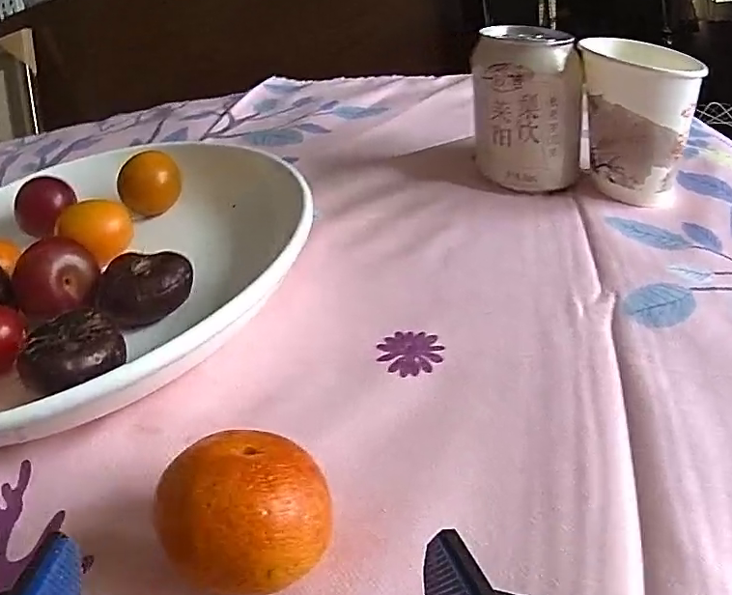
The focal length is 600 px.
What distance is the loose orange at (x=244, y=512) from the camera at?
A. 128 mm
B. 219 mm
A
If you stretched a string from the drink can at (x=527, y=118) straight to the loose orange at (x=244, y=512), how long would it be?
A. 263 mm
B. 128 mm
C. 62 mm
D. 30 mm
A
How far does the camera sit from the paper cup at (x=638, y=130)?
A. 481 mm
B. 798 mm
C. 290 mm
C
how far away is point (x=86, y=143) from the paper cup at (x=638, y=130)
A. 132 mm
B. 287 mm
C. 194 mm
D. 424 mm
D
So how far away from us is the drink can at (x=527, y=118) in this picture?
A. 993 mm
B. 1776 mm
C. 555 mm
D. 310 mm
D
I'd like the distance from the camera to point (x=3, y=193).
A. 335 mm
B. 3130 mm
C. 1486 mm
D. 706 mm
A
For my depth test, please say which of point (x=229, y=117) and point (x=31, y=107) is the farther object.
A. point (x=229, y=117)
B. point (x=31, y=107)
B
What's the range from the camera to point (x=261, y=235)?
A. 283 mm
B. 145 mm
A
